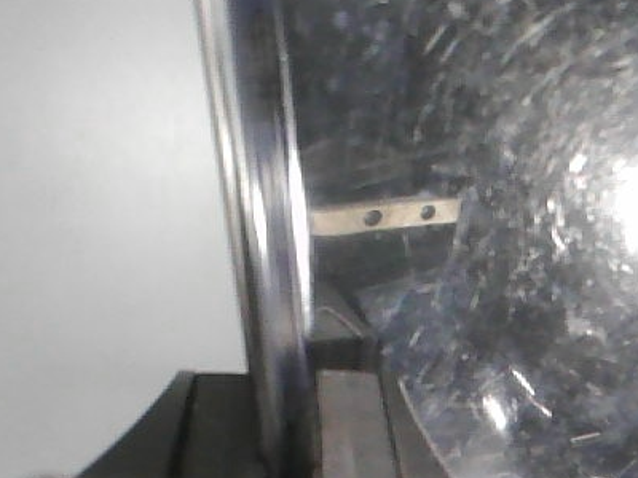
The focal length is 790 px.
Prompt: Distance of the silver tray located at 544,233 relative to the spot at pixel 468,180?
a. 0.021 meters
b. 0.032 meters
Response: a

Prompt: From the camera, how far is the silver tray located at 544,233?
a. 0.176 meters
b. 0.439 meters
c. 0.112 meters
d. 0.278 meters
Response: a

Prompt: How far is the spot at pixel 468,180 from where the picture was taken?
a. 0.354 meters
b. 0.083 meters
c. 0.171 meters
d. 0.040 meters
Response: c

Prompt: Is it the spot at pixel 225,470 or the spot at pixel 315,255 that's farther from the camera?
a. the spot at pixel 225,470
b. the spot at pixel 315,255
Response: b

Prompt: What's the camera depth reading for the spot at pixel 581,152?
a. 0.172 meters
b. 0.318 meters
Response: a

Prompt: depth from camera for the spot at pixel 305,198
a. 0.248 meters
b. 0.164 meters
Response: b

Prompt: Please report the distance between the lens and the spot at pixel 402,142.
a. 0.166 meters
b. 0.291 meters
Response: a

